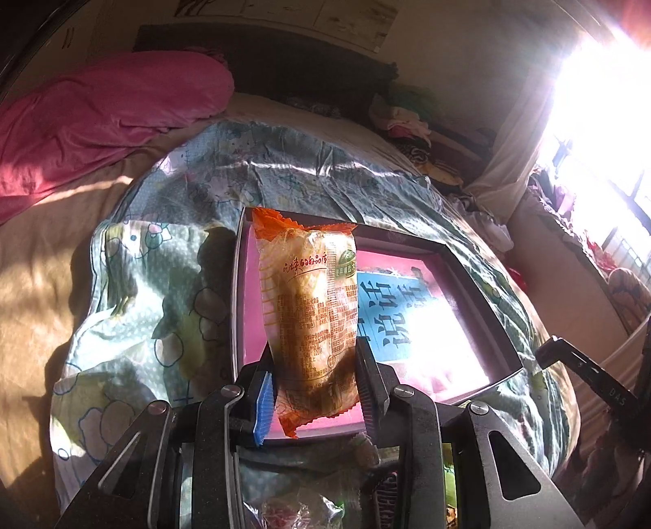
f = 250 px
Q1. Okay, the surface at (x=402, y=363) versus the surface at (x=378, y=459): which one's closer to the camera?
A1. That's the surface at (x=378, y=459).

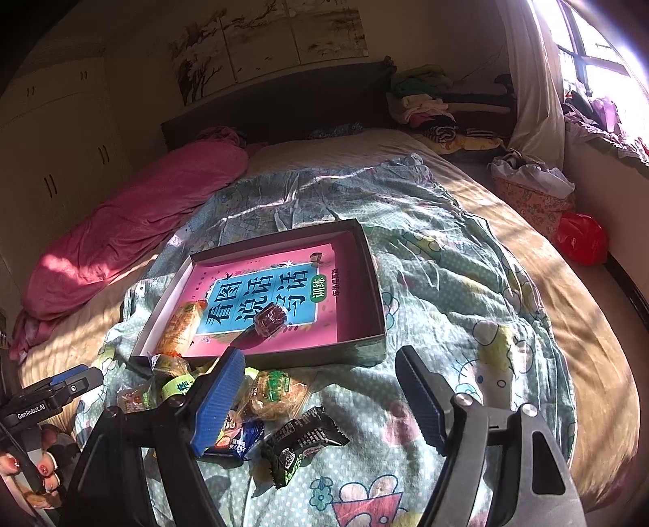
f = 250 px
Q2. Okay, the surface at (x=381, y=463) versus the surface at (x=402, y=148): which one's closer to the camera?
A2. That's the surface at (x=381, y=463).

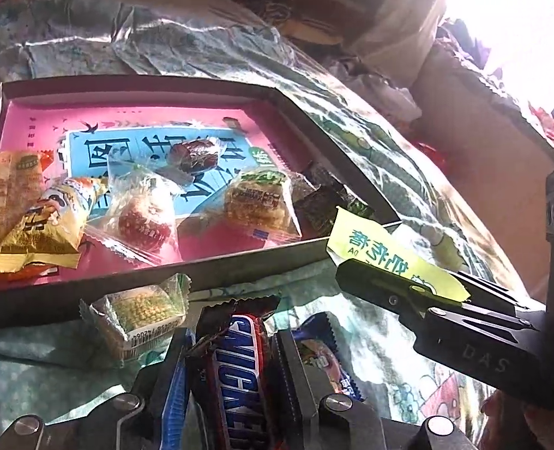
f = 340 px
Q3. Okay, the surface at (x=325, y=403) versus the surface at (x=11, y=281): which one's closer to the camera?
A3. That's the surface at (x=325, y=403).

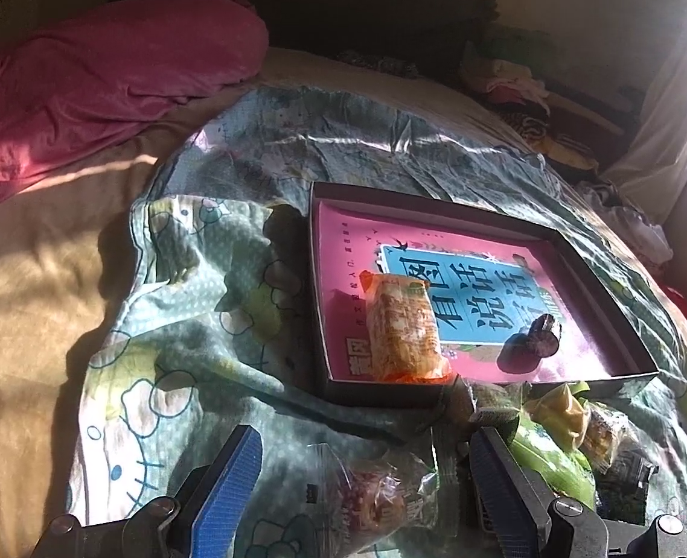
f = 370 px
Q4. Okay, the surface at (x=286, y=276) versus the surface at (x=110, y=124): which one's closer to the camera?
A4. That's the surface at (x=286, y=276).

